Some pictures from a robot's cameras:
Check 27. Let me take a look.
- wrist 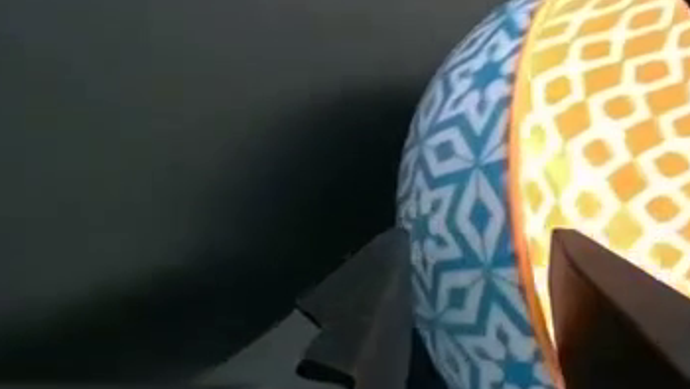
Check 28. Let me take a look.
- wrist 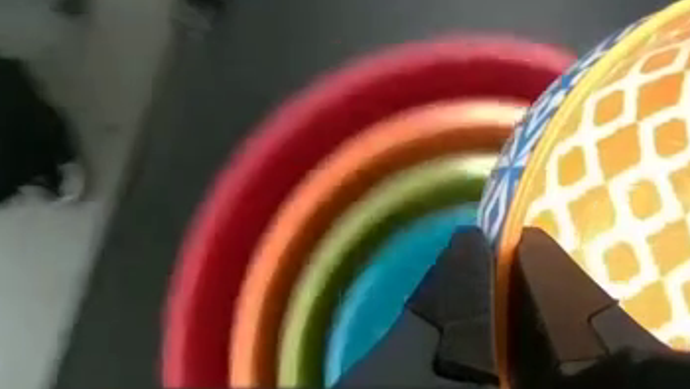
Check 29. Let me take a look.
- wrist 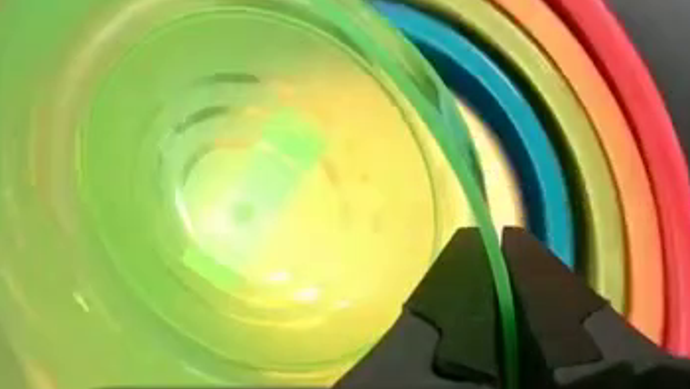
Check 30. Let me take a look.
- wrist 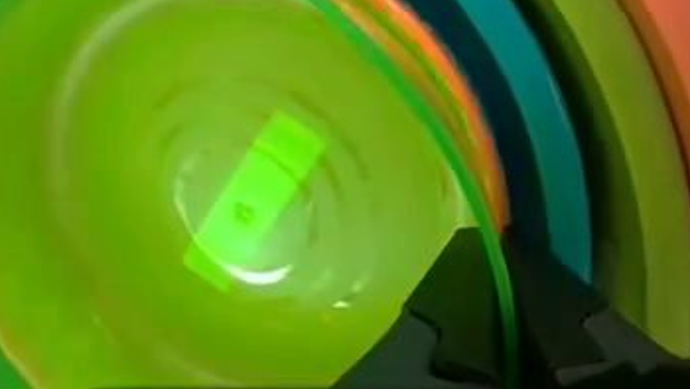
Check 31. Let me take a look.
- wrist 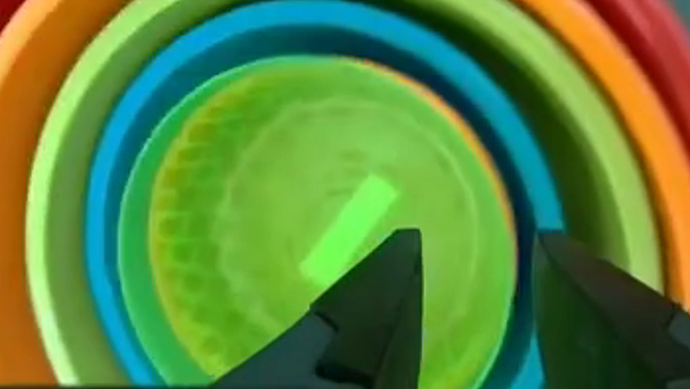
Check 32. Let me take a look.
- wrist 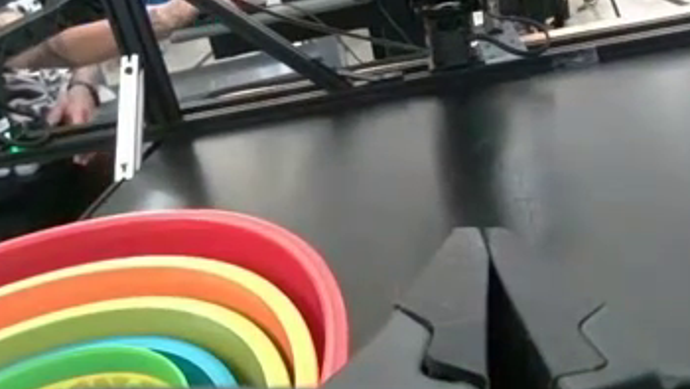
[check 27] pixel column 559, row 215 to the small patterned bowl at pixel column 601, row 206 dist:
14 millimetres
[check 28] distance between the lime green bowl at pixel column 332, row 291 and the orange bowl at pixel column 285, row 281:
20 millimetres
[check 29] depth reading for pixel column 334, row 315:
142 millimetres
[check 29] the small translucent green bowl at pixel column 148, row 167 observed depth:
144 millimetres
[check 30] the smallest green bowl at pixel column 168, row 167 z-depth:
134 millimetres
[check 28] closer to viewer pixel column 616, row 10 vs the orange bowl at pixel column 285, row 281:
The orange bowl at pixel column 285, row 281
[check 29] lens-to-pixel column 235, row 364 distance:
150 millimetres
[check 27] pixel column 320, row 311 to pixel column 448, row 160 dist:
47 millimetres
